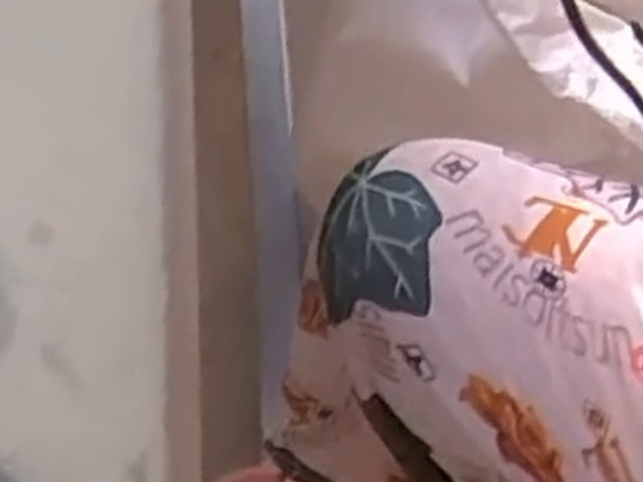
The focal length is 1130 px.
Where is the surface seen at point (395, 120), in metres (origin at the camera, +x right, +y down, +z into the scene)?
(0.044, -0.072, 0.679)

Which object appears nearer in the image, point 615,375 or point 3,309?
point 3,309

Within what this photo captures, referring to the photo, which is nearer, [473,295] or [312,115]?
[473,295]

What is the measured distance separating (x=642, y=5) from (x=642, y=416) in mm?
601

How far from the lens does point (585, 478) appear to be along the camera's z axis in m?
0.431

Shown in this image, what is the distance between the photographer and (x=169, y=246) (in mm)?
341

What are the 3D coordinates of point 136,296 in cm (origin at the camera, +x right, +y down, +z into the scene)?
(-5.3, 1.6, 33.5)

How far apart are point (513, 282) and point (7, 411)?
190 mm

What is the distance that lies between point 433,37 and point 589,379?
9.81 inches

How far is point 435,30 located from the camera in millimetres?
598

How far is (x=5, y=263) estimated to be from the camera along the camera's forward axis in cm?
34.7

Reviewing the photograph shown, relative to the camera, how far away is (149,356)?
32.6 centimetres

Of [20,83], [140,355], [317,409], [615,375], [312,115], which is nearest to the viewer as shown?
[140,355]

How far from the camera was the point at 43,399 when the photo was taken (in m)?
0.325

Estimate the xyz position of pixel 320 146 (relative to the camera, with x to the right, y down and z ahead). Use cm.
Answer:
(0.0, -6.4, 77.3)

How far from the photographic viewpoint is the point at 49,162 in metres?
0.358

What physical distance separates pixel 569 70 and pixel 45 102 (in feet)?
0.739

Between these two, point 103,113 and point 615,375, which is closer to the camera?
point 103,113

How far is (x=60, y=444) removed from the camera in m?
0.318

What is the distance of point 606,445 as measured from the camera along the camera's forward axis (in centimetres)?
42.1

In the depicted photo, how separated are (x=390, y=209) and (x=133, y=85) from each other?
0.435ft

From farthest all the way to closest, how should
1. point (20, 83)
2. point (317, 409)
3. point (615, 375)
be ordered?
point (317, 409), point (615, 375), point (20, 83)

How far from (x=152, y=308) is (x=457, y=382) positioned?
0.154 m
